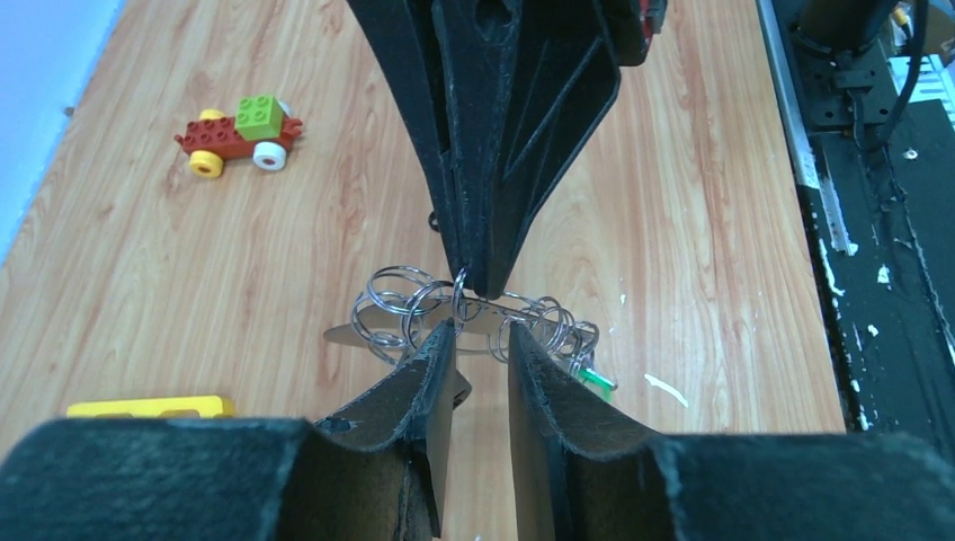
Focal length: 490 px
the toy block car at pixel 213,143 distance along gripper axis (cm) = 29
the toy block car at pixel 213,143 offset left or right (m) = left 0.25
